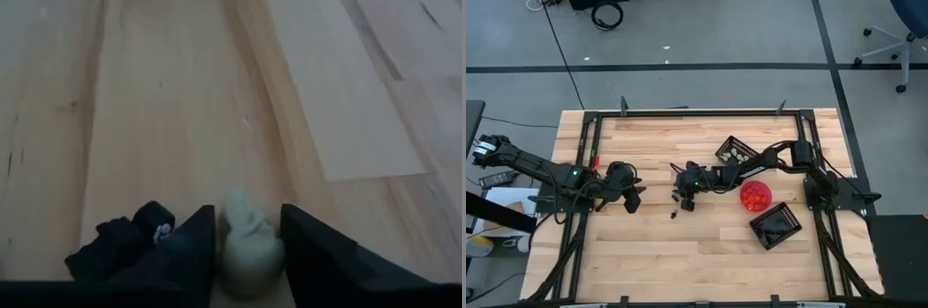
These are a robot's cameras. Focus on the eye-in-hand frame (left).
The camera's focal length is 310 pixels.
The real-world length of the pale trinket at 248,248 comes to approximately 0.03 m.
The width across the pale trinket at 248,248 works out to 0.02 m.
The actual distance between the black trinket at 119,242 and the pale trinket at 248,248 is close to 0.04 m.
